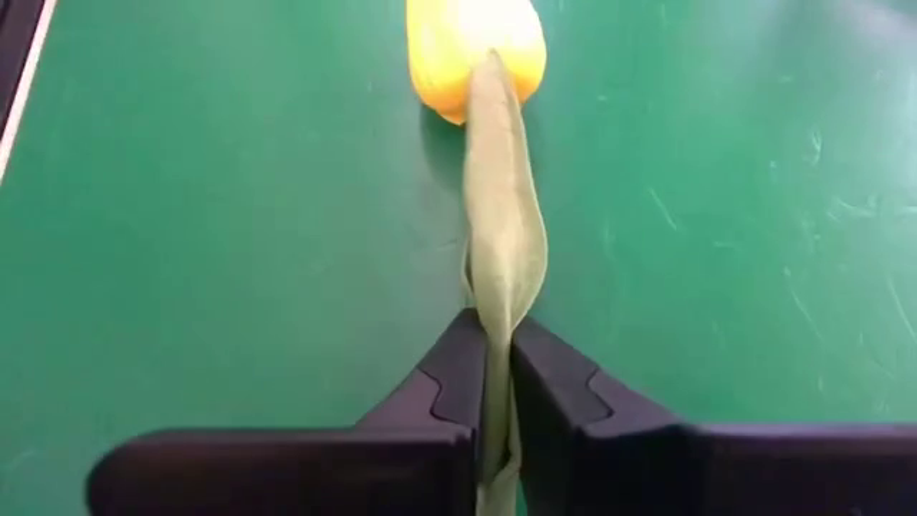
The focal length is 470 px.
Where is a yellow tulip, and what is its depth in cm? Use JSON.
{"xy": [456, 27], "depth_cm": 10.1}
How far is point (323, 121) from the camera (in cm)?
13.4
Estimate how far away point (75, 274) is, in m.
0.120
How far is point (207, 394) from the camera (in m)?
0.108
